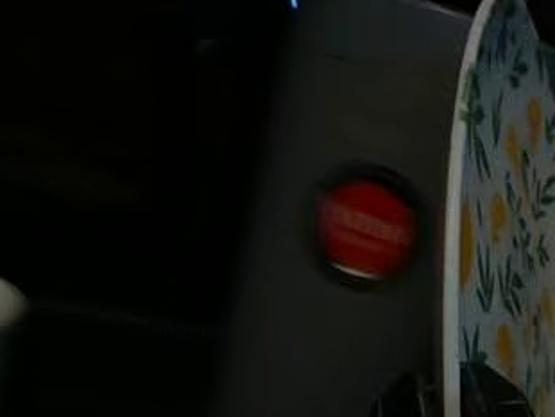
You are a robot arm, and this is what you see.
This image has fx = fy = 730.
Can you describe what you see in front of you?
The view is dark and blurry, with a round red object with a dark rim on a dark grey surface near the middle. On the right is a pale-edged item with a pattern of green leaves and yellow-orange shapes, and the left side is almost black. A small blue light shows at the top, and part of something pale is at the left edge.

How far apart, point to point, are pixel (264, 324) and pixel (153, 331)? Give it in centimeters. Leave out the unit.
12.5

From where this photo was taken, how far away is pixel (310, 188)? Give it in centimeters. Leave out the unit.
27.0

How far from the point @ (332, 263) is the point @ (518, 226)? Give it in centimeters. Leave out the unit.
9.4

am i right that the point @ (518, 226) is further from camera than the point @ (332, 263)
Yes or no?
No.

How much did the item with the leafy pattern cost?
I can't tell its price from what I see.

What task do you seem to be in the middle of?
Unclear; the view is too dark to tell.

